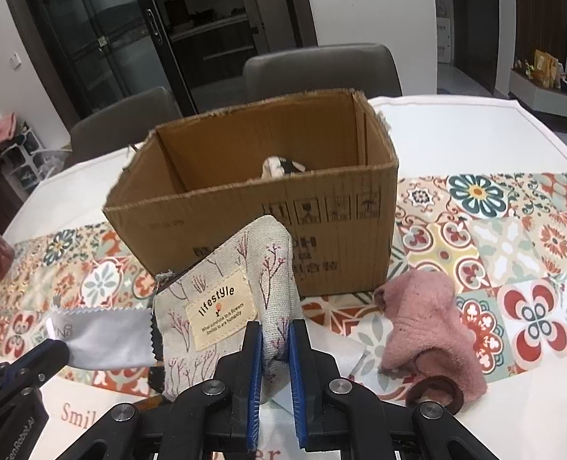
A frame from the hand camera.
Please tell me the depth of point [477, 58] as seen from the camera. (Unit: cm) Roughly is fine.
228 cm or so.
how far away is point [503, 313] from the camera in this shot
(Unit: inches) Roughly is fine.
9 in or so.
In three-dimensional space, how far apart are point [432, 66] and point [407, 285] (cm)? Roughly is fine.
About 145 cm.
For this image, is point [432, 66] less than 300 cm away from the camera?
yes
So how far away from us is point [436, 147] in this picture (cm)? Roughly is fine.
It's roughly 44 cm from the lens.
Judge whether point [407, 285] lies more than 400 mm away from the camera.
no
